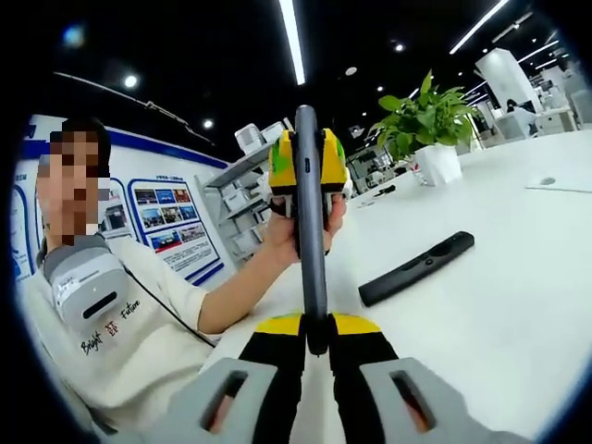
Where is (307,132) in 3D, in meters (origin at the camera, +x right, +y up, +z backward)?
(-0.003, 0.059, -0.112)

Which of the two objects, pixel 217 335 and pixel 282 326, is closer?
pixel 282 326

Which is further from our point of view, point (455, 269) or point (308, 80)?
point (308, 80)

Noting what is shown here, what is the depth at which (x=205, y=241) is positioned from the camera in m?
2.108

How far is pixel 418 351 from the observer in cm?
10.2

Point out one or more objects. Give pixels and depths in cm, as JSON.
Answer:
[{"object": "remote", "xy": [309, 240], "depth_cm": 10.7}]

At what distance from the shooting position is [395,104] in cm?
48.2

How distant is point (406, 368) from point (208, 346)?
353 mm

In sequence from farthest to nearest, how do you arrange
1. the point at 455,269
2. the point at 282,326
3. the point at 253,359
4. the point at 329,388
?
the point at 455,269, the point at 329,388, the point at 282,326, the point at 253,359

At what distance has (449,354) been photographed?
0.271 ft

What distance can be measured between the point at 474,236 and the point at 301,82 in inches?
122.35

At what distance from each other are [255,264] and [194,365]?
0.673 ft

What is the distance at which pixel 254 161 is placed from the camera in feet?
8.724

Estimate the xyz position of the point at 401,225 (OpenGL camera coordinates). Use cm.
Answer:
(19.1, 0.4, -38.5)

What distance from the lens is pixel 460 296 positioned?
124mm

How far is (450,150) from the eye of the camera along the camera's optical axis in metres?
0.466

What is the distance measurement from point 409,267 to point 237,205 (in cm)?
265.5

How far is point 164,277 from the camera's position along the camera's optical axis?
0.317 metres
